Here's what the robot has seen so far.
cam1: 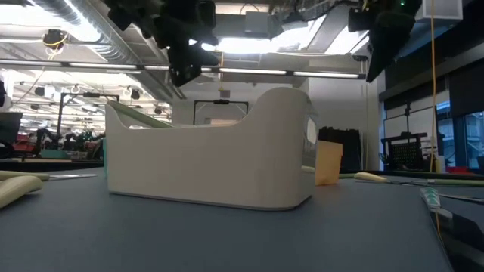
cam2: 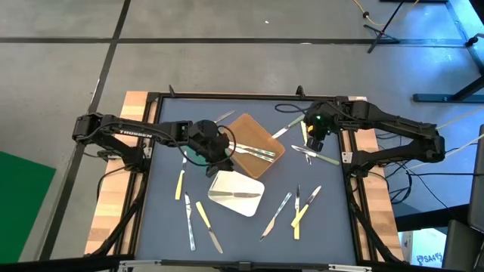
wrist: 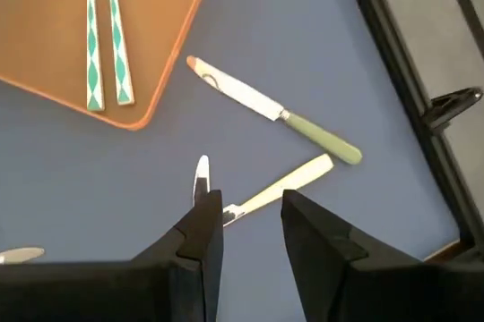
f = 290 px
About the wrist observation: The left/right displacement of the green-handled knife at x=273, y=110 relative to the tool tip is 4.5 cm right.
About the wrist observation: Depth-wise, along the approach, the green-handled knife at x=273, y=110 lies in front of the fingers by 21.8 cm.
